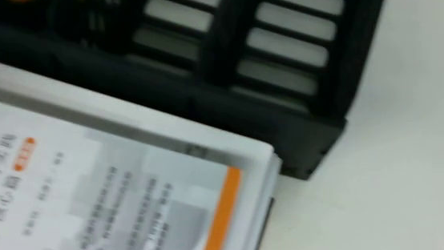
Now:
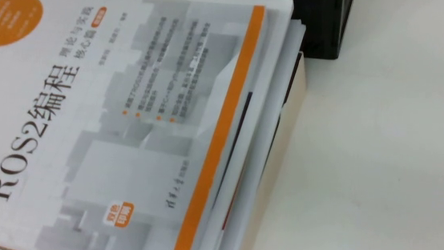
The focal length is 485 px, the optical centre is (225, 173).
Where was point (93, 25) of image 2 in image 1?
[16, 167]
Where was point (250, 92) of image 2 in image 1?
out of view
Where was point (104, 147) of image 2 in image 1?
out of view
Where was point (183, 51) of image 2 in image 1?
[137, 225]
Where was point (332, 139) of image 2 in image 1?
out of view
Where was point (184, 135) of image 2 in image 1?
out of view
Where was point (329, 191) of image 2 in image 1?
out of view
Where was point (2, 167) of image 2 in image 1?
out of view
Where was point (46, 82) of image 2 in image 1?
out of view
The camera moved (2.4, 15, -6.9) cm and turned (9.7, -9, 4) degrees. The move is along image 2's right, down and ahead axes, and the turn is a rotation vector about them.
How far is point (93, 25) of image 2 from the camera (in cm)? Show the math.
Same point in image 1: (16, 167)
Lens distortion: small
Without the rotation = (16, 167) rotated by (-9.7, 9, -4) degrees = (102, 260)
Parallax in y = 260 - 25 = 235 px
Pixels from centre = 260 - 173 = 87 px
Depth = (focal length × move down - pixels from centre × move ahead) / parallax = (485 × 15 - 87 × (-6.9)) / 235 = (7275 - (-600.3)) / 235 = 7875.3 / 235 = 33.5 cm
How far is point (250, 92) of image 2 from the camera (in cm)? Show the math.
Same point in image 1: out of view, so can't triangulate
Depth by eye ≈ 31.1 cm
